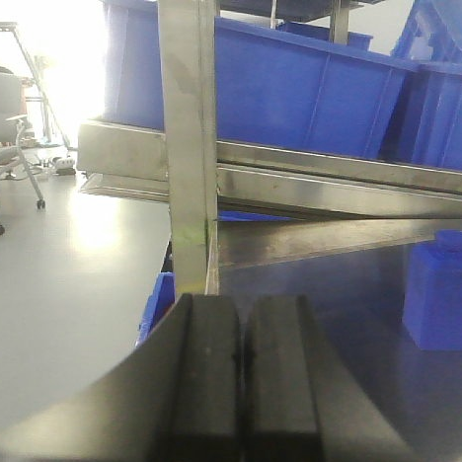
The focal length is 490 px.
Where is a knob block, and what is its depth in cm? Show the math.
Position in the image: (446, 290)
Edges: (441, 350), (453, 230)
Apparent size = √((453 - 441)² + (350 - 230)²) = 121 px
Actual size ≈ 9.1 cm
Depth = focal length · actual size / apparent size = 490 · 9.1 / 121 = 36.9 cm
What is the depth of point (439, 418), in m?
0.303
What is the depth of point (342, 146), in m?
0.765
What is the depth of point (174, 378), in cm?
7.9
